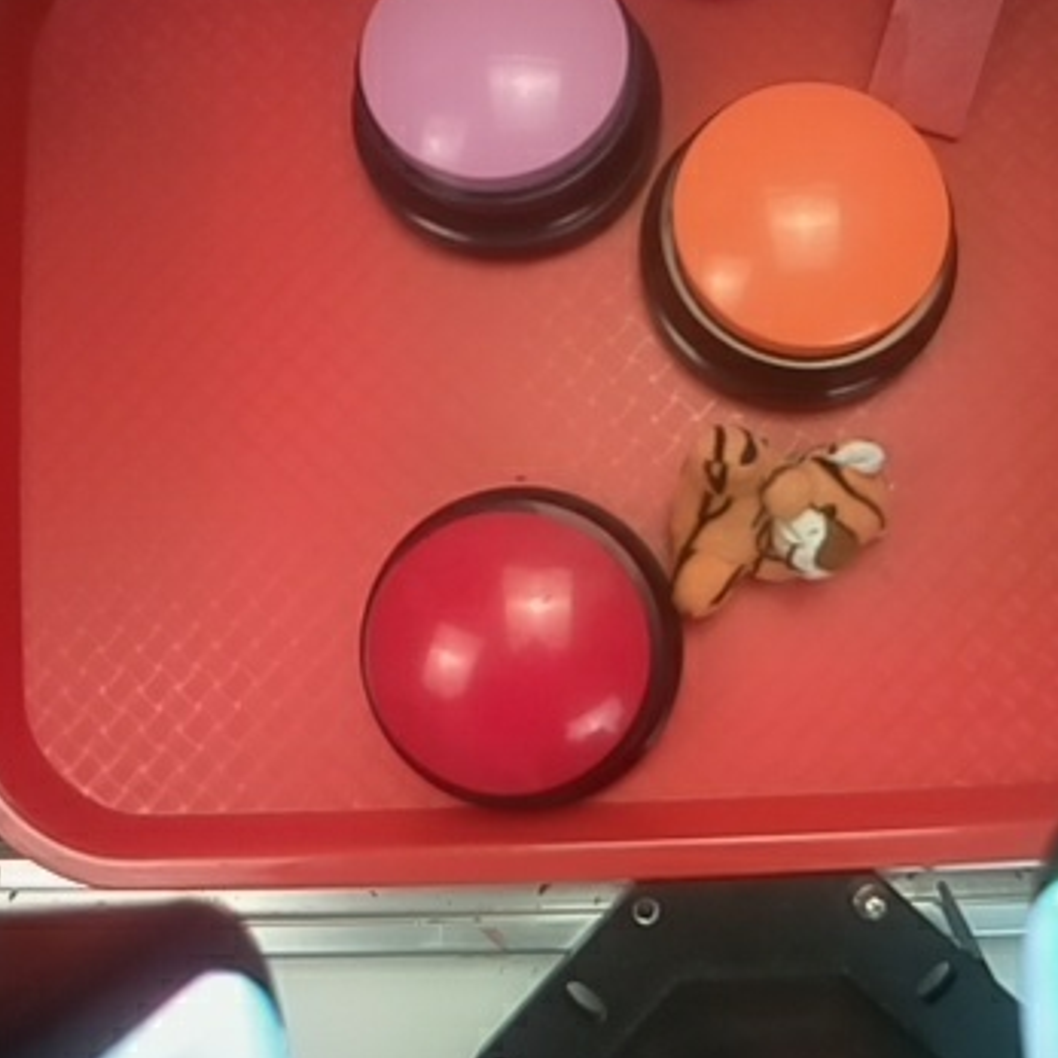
Input: How much jaw opening does the red button near <513, 647> require? Roughly is fine. Tell me briefly.
Output: Maybe 8 centimetres.
Input: Camera-to-orange button near <803, 230> range? Roughly is fine. Answer in a sentence.
Output: It's 25 centimetres away.
Input: Along the viewing direction, how far away is the tiger near <779, 516>? Roughly is fine. Tell me briefly.
Output: Somewhere near 25 centimetres.
